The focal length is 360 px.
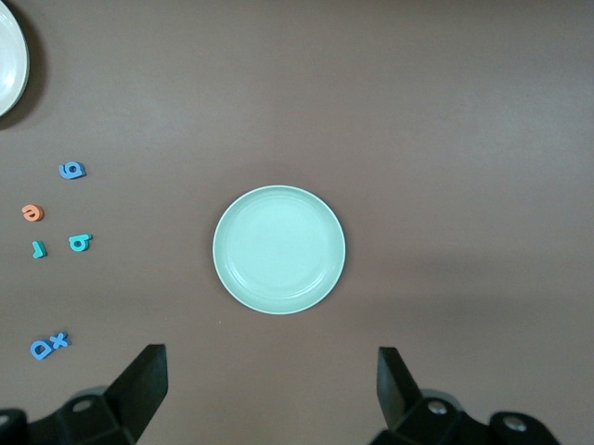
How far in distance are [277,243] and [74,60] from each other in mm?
406

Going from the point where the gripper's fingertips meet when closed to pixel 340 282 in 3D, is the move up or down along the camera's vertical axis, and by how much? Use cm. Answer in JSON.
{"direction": "down", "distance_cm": 3.3}

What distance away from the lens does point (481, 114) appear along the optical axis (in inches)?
21.01

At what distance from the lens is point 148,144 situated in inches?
21.36

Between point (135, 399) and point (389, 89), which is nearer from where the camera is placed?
point (135, 399)

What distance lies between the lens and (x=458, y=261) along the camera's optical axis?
1.854ft

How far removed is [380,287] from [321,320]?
0.356ft

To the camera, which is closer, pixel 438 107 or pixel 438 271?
pixel 438 107

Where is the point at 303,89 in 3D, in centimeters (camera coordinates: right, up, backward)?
(0.7, 19.9, -53.0)

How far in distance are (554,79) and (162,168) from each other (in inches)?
23.65

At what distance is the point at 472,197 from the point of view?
551 millimetres

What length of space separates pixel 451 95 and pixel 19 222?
0.695 m

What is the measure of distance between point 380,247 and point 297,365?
23.9 centimetres

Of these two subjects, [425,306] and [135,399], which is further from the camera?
[425,306]

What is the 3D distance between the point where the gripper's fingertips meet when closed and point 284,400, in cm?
49.7

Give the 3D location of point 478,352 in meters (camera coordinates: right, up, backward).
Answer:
(0.294, -0.212, -0.586)

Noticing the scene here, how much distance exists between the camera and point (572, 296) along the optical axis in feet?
1.876

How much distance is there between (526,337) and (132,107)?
2.367ft

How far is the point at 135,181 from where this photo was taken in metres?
0.551

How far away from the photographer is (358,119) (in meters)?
0.536

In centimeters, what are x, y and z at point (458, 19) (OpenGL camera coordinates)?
(23.2, 29.7, -51.6)

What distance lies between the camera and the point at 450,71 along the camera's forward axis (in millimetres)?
525

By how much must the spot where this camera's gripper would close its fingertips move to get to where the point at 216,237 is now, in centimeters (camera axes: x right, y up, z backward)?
(-11.3, 3.9, -37.3)

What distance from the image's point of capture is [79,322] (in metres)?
0.584

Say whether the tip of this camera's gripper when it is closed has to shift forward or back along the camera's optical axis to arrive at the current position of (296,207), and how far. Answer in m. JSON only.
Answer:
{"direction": "forward", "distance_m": 0.384}
